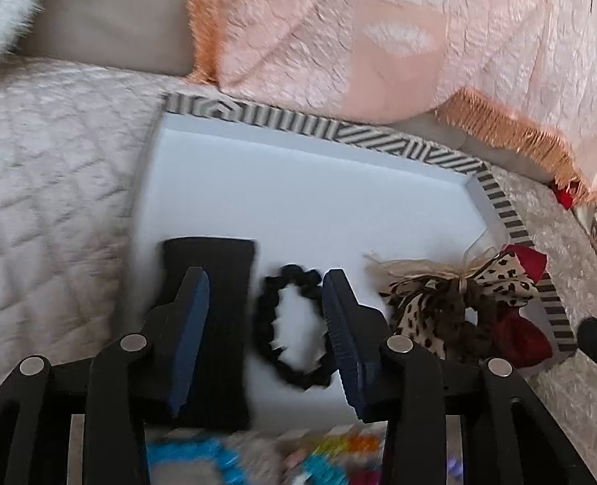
Straight-line distance, pixel 393,67 to pixel 219,234 (millimeters)? Just the number.
257

By how much does the camera's distance to pixel 272,46 exceed its distance to pixel 201,422 (millimeters)? Just the number.
188

Who is nearer to the camera, pixel 219,234 or pixel 393,67?
pixel 219,234

Which one is more in the foreground, pixel 399,365 or pixel 547,103?
pixel 399,365

what is distance between pixel 547,103 and pixel 272,46
Report lengths in millimeters. Just the number.
376

Where along the depth axis is pixel 98,385, counting from the camera (millimeters)? Just the number.
62

